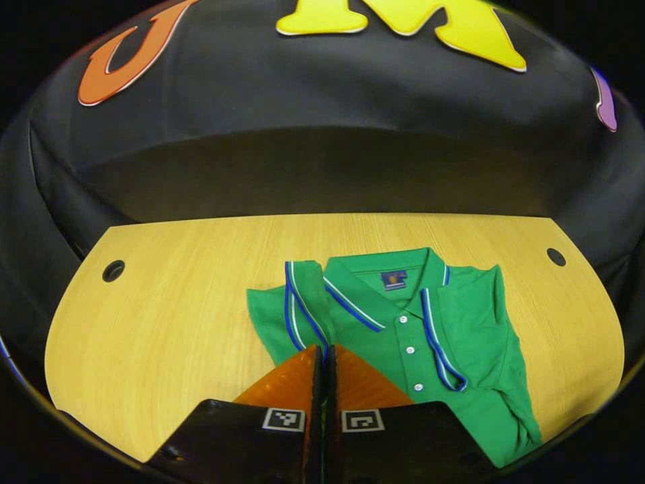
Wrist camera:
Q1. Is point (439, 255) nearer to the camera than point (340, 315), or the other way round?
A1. Point (340, 315)

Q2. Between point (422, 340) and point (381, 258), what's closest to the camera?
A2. Point (422, 340)

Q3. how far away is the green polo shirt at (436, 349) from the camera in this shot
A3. 17.5 cm

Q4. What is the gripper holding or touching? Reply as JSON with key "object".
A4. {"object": "shirt"}

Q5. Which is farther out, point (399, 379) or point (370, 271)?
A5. Point (370, 271)

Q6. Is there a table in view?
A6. Yes, there is a light wooden table in view.

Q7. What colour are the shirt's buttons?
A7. The shirt's buttons are white.

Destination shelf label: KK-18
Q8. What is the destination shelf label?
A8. The destination shelf label is KK-18.

